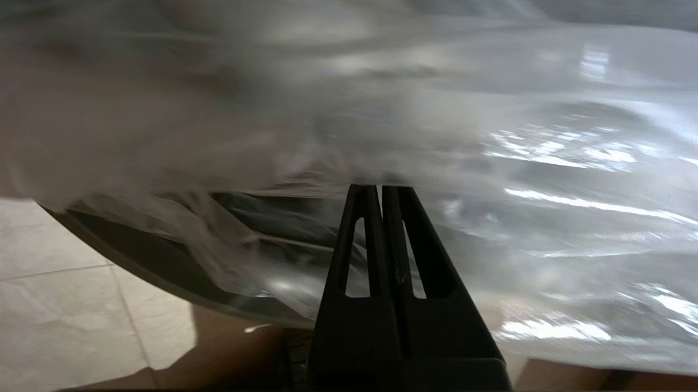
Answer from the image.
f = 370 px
Question: Could you estimate how far the point at [84, 333] is from the camera, in cm?
Answer: 47.4 cm

Question: Could you estimate how far the point at [14, 207] is from the camera, in cm?
Answer: 37.0 cm

Question: Could you estimate how far the point at [46, 312] is from the camera, in cm?
Answer: 44.1 cm

Question: Could you estimate how far the point at [181, 310] is from the camera, in cm?
Answer: 50.3 cm

Question: Could you estimate how far the point at [116, 337] is from the camera, in cm?
Answer: 49.3 cm

Question: Could you estimate how far the point at [261, 349] is from the camera, in cm?
Answer: 59.3 cm

